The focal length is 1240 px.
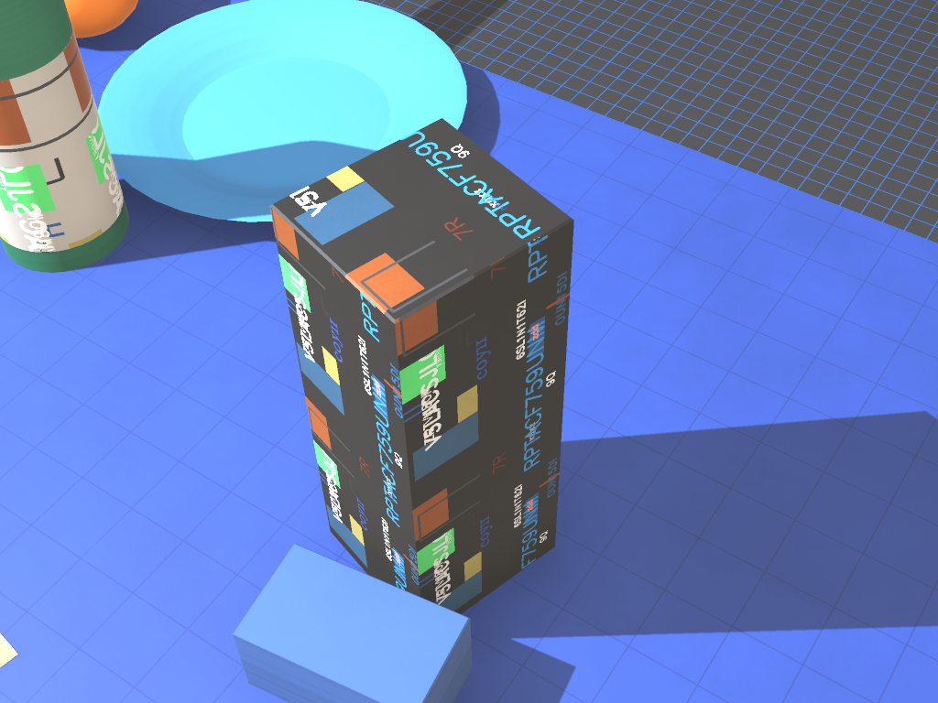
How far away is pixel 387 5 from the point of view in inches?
75.05

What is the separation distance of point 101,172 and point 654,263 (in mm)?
292

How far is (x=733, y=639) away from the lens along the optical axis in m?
0.507

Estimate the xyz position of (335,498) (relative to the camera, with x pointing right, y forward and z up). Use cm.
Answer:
(-5.5, 51.2, -6.1)

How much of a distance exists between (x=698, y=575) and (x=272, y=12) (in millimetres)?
465

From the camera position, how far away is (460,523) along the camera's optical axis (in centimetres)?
46.8

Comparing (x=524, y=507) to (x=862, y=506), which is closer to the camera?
(x=524, y=507)

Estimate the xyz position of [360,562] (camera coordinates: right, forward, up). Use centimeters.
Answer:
(-4.7, 53.0, -9.0)

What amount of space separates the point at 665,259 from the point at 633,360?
7.4 centimetres

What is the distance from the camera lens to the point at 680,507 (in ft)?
1.807

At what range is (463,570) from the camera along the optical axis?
494 mm

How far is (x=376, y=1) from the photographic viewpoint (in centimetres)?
191.4

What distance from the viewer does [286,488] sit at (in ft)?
1.844

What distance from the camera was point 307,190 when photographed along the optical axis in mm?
406

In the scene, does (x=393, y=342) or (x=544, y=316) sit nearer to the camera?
(x=393, y=342)

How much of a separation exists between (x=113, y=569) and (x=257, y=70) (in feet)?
1.171

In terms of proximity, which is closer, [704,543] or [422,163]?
[422,163]
